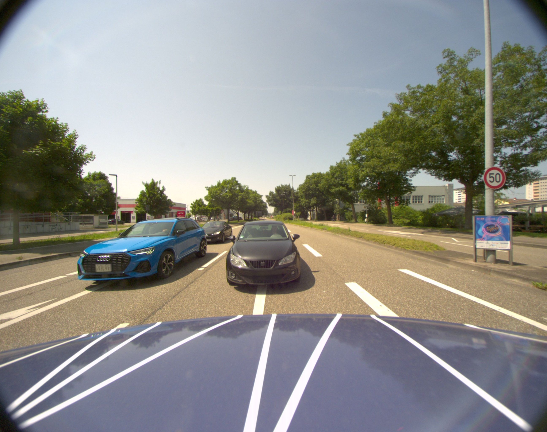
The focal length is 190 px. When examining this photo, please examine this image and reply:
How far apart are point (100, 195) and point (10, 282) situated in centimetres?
3279

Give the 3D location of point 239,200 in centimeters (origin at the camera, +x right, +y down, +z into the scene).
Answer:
(-854, -423, 4680)

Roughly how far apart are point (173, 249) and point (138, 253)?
3.45ft

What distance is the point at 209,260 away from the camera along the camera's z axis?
770 centimetres

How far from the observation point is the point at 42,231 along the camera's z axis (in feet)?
61.1

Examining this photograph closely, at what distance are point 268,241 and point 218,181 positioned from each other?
129 ft

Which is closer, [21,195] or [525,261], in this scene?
[525,261]

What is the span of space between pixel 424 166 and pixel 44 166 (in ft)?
94.9

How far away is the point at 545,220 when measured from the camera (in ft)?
50.6

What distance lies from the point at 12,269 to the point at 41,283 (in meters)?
3.02

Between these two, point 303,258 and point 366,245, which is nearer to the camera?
point 303,258

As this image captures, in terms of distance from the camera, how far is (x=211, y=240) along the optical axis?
1141 cm

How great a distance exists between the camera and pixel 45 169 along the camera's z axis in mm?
10341

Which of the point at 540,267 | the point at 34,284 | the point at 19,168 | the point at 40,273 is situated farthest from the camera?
the point at 19,168

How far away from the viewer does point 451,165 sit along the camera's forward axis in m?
17.9

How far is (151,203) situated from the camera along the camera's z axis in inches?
1355

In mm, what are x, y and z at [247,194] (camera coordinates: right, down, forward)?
(-6776, -5893, 47495)

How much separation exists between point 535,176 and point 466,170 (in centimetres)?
427

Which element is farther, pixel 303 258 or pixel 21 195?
pixel 21 195

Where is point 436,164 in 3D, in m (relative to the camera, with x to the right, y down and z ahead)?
(14.95, -4.99, 17.69)

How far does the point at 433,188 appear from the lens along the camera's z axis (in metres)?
70.6

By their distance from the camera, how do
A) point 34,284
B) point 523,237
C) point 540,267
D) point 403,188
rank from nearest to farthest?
1. point 34,284
2. point 540,267
3. point 523,237
4. point 403,188

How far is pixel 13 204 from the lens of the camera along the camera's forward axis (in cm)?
994
